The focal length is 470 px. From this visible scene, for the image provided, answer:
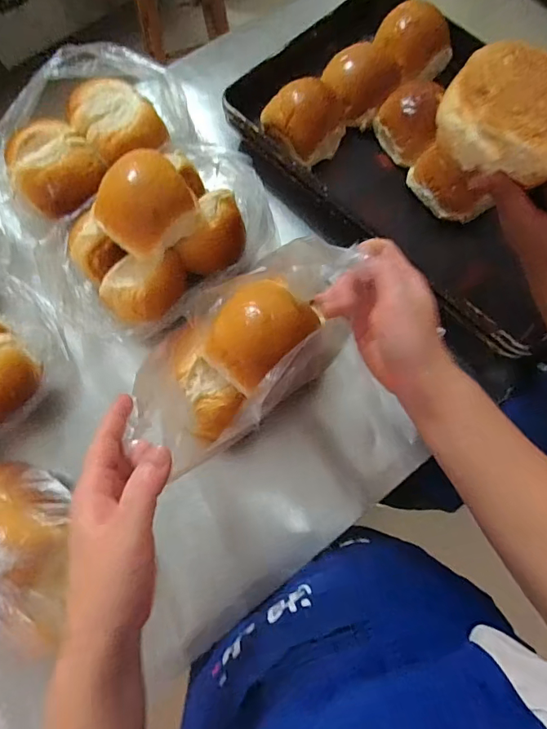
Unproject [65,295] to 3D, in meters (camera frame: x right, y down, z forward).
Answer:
(-0.290, -0.096, 0.649)

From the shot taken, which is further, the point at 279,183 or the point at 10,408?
the point at 279,183

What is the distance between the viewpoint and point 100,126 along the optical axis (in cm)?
67.4

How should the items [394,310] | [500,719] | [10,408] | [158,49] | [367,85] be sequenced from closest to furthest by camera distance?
[500,719] → [394,310] → [10,408] → [367,85] → [158,49]

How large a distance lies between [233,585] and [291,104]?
2.239 ft

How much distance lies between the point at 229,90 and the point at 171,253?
0.288 metres

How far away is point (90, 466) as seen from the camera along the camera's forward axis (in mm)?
303

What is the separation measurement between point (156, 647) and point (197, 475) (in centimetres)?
20.4

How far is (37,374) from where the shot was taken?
2.080ft

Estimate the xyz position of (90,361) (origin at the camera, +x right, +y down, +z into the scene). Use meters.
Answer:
(-0.280, -0.004, 0.709)

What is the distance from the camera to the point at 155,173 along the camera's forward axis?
570 mm

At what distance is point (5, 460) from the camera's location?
2.087 ft

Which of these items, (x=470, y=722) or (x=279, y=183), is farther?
(x=279, y=183)

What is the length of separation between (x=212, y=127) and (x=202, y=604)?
822 millimetres

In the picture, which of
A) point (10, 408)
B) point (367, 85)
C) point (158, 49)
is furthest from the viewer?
point (158, 49)

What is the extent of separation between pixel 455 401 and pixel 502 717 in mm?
195

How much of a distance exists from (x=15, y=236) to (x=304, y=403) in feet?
1.745

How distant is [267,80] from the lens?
753mm

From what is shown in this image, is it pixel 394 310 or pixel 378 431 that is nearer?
pixel 394 310

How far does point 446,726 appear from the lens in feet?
0.681

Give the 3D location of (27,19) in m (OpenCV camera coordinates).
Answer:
(-0.803, -1.128, 1.517)

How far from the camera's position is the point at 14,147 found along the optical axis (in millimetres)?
643

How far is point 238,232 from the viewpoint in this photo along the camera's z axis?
680mm
